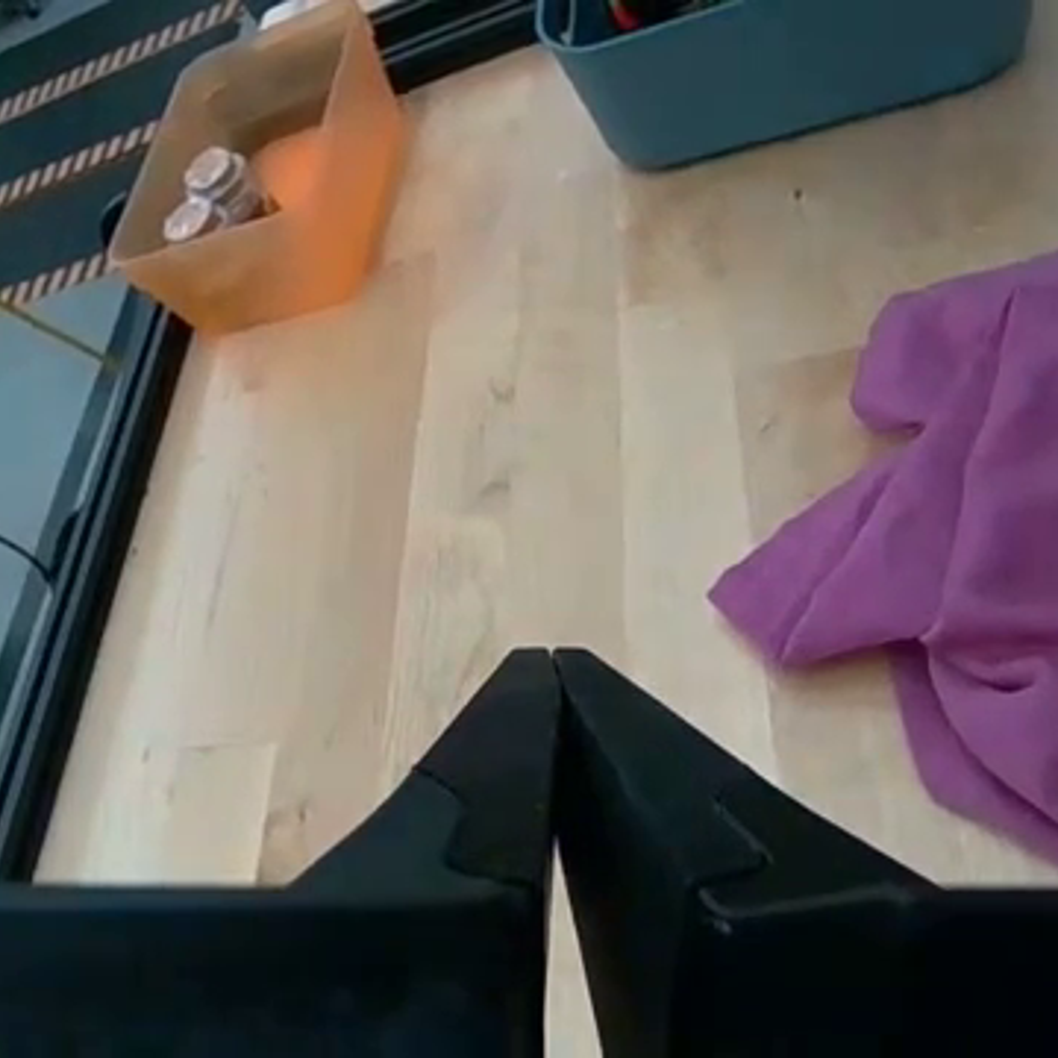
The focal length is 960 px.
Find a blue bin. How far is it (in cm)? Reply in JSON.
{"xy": [753, 72], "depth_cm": 39.6}
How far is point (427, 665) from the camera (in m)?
0.37
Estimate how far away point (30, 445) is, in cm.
214.4
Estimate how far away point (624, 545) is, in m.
0.36
